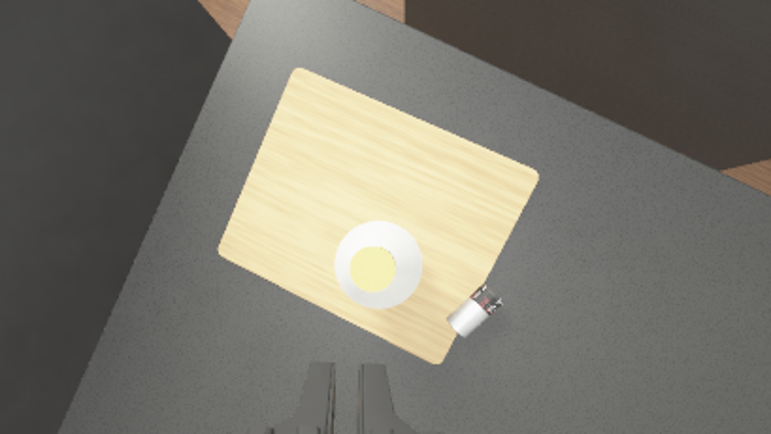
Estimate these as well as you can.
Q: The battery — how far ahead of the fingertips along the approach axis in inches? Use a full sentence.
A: The battery lies ahead of the gripper tips, along the gripper axis, by 7 inches.
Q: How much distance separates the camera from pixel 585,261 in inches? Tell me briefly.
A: Pixel 585,261 has a depth from the camera of 14 inches.
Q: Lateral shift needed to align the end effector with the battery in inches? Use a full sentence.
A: In the left-right direction, the battery is displaced from the claw by 5 inches to the right.
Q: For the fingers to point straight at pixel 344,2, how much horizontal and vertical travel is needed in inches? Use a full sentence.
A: The end effector points straight at pixel 344,2 after shifting 0 inches to the left and 6 inches up.
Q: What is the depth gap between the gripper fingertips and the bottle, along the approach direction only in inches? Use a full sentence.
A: The forward distance from the fingertips along the gripper's pointing direction to the bottle is 4 inches.
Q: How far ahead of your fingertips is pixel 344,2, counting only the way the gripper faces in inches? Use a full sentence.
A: The axial distance from the jaws to pixel 344,2 is 14 inches.
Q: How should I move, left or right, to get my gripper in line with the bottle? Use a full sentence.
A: To line up with the bottle, the gripper must shift right.
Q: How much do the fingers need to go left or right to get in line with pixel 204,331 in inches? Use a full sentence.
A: To line the gripper up with pixel 204,331, it needs to move 7 inches to the left.
